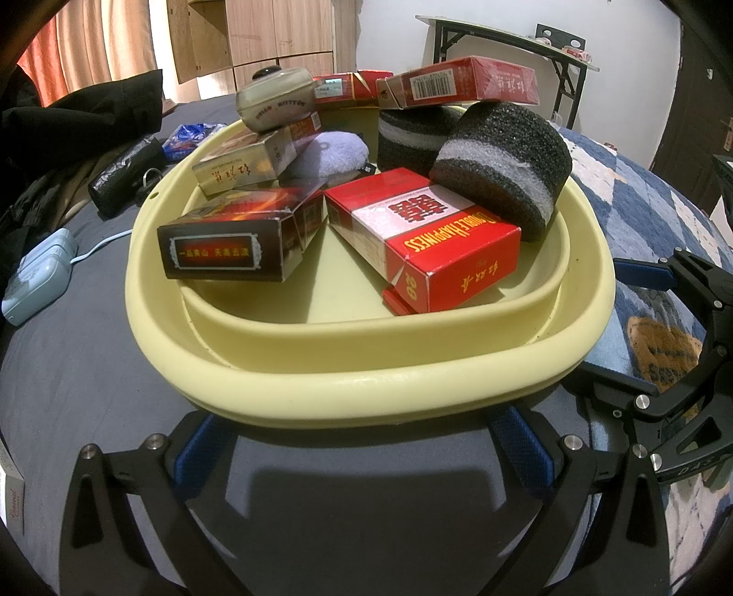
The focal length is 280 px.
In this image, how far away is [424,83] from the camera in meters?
0.103

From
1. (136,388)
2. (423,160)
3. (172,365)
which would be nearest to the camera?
(172,365)

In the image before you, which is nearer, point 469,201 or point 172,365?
point 172,365

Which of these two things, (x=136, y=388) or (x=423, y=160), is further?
(x=423, y=160)

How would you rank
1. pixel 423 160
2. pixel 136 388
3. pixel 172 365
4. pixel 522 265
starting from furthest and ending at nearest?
pixel 423 160 > pixel 522 265 > pixel 136 388 > pixel 172 365

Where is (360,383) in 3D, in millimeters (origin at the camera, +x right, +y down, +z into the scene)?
(1, 20, 72)

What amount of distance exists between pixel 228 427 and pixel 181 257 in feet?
0.225

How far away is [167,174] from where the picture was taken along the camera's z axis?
0.492 feet

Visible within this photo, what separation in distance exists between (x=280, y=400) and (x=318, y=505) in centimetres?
4.8

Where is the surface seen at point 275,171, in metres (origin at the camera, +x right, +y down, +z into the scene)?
(-0.042, -0.072, 0.129)

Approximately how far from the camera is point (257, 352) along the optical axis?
0.306 ft

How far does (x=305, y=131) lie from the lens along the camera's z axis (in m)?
0.153

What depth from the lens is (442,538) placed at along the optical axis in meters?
0.072

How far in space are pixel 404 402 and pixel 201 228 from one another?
0.088 metres

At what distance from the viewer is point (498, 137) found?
9.3 cm

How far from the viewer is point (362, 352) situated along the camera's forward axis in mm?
93

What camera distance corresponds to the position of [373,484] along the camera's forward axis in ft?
0.286

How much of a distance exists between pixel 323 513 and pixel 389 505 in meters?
0.024

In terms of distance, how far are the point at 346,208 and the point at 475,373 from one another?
0.094 m

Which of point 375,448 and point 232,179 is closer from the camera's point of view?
point 375,448

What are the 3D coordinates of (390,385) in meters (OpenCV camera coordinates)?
(0.009, 0.020, 0.072)

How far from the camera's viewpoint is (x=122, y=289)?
5.30 inches

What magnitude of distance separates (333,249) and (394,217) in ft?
0.141
